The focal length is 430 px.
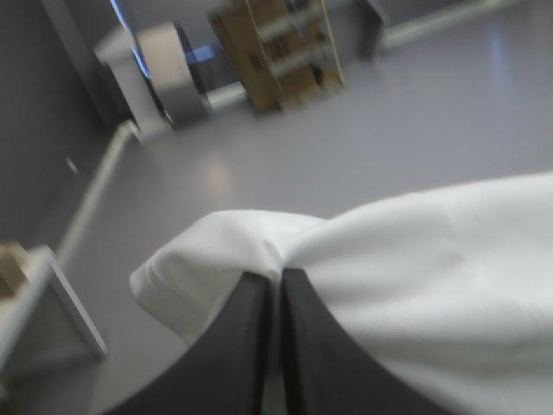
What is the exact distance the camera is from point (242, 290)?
10.1 centimetres

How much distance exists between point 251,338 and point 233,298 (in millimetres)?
16

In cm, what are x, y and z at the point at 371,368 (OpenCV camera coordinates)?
(1.6, 3.0, 7.1)

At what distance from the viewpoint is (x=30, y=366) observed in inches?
75.55

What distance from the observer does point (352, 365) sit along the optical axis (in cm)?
7.2

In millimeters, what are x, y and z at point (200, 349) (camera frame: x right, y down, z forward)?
(-13, 29, 77)

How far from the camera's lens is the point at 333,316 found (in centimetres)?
9.0

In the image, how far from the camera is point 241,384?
6.7 cm

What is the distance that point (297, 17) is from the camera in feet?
10.801

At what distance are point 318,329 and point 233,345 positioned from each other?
17 mm

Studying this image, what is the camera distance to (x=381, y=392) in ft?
0.208

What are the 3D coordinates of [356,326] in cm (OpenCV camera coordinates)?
(2.3, 3.9, 11.9)

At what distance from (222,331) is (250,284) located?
0.021 m

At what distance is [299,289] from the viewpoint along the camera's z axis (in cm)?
10.1

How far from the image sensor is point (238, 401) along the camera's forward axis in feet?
0.200
